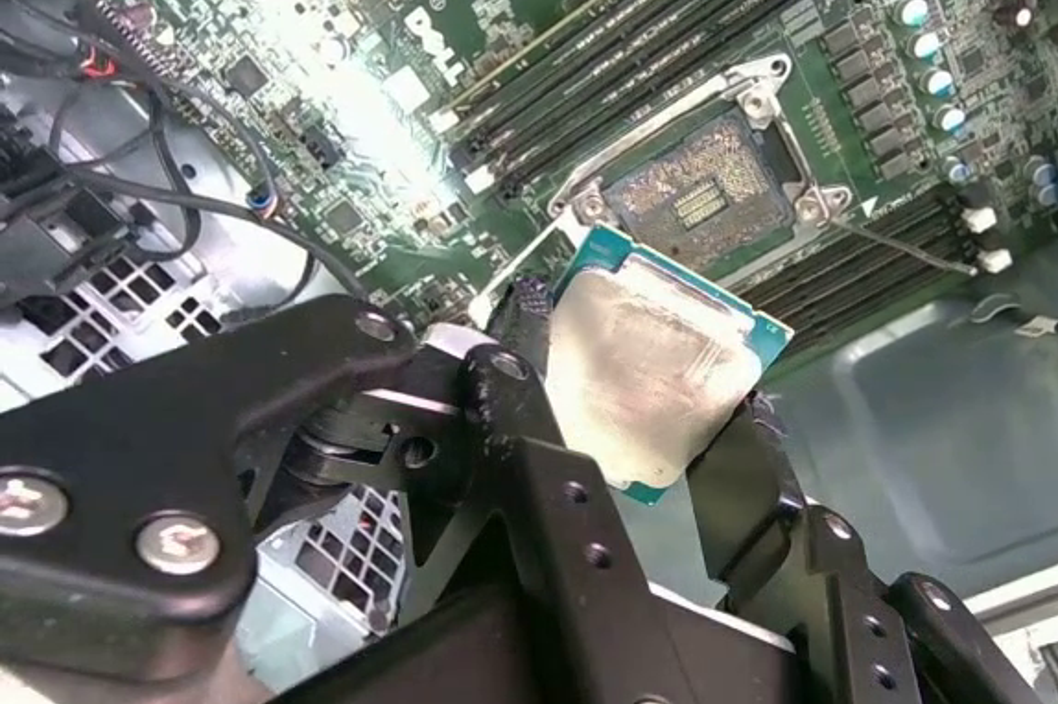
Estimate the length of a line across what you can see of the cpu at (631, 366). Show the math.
Physical size: about 4.2 cm
Edge pixels: (550, 319), (727, 421)
Apparent size = sqrt((727 - 550)^2 + (421 - 319)^2) = 204 px
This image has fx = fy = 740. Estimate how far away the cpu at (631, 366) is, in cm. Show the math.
Depth = focal length * physical size / apparent size = 740 * 4.2 / 204 = 15.2 cm
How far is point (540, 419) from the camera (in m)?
0.102
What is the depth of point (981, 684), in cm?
9.6
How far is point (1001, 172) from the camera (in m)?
0.276
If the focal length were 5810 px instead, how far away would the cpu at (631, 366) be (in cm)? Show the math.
Depth = focal length * physical size / apparent size = 5810 * 4.2 / 204 = 119.6 cm
